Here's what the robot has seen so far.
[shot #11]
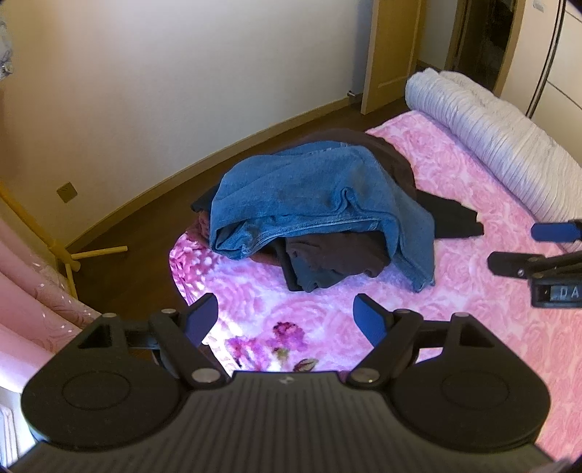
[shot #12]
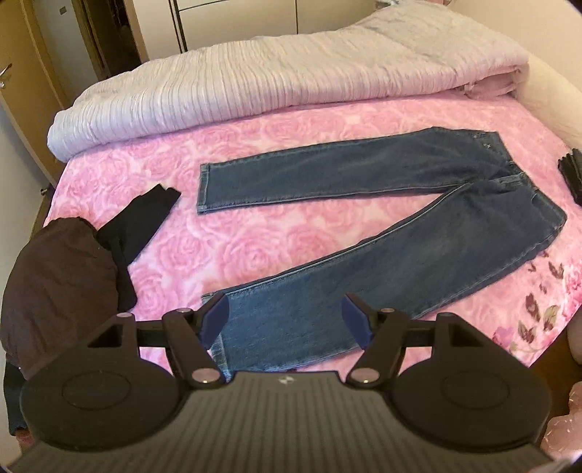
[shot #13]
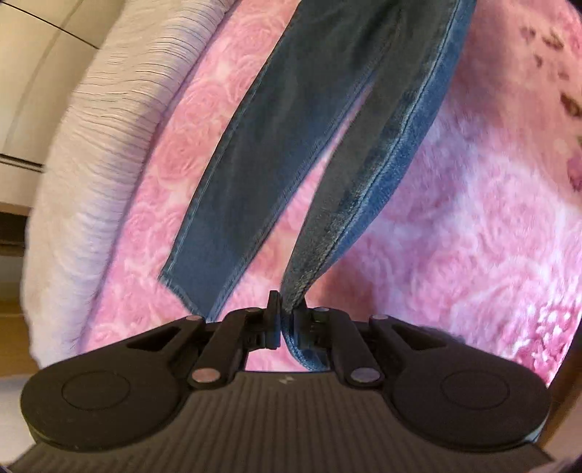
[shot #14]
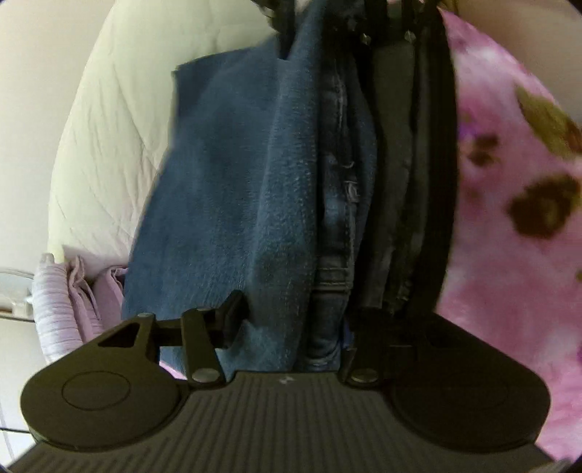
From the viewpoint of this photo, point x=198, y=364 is 7 cm away.
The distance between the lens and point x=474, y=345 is 7 cm.
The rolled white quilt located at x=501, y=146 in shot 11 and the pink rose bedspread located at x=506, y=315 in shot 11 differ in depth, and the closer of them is the pink rose bedspread.
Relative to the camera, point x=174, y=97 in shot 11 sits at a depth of 109 cm.
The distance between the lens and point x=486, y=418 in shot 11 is 4 cm.
